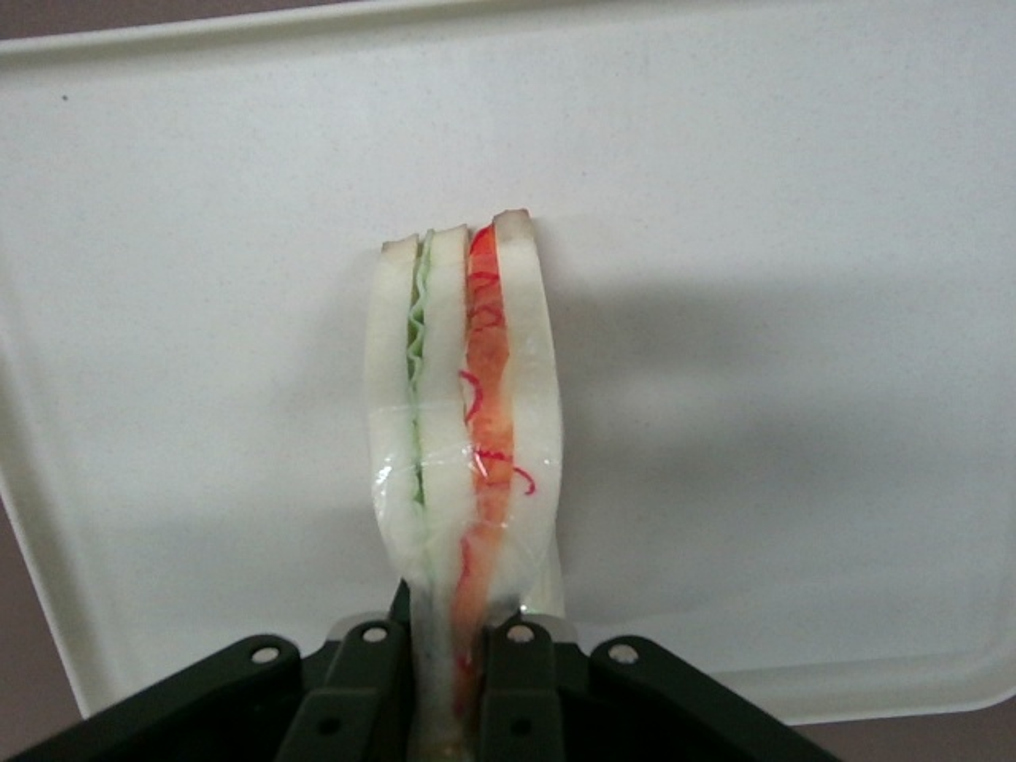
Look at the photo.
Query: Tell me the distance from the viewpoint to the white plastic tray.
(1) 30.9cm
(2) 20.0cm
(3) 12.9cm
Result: 2
